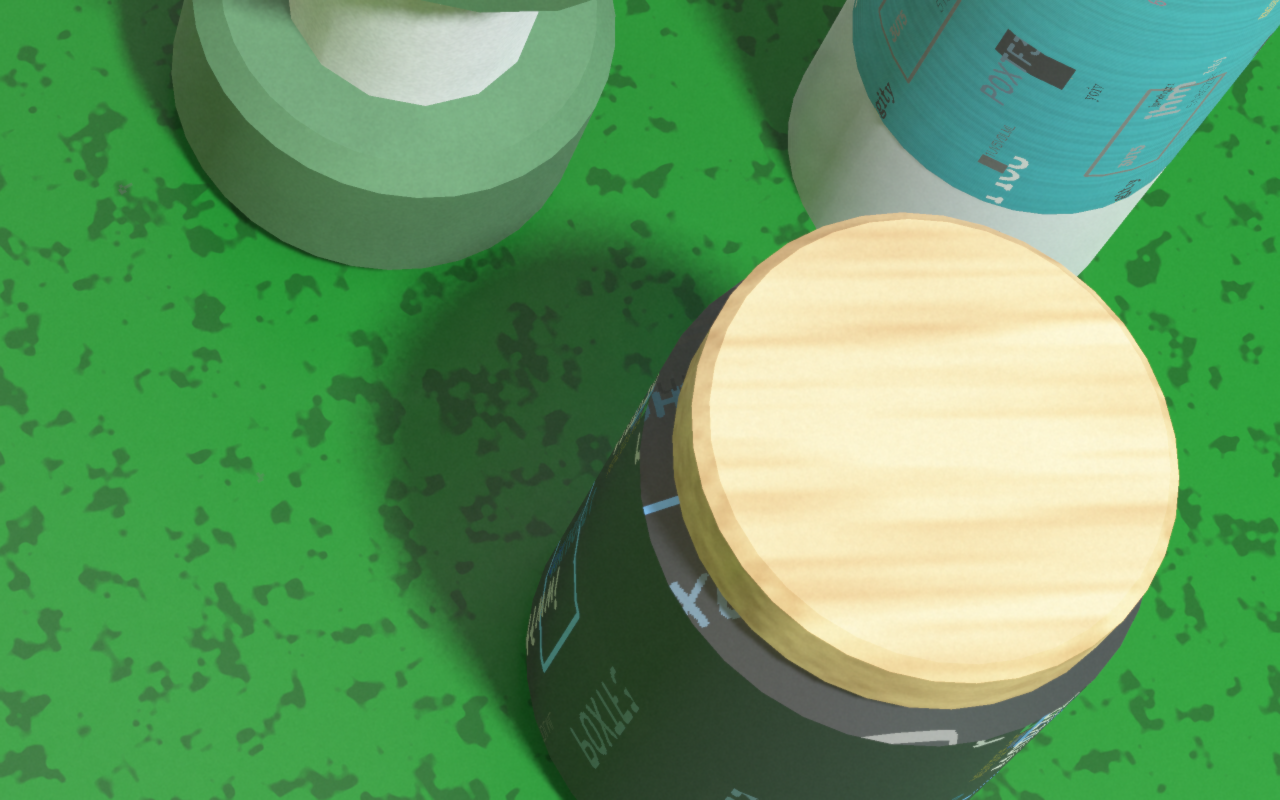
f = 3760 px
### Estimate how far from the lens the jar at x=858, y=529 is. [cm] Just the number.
51.0

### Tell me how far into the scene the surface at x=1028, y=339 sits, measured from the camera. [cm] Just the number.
52.8

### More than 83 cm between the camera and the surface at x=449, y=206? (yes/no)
No.

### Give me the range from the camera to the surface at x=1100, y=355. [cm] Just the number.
52.9

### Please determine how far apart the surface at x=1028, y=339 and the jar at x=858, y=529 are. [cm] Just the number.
4.0

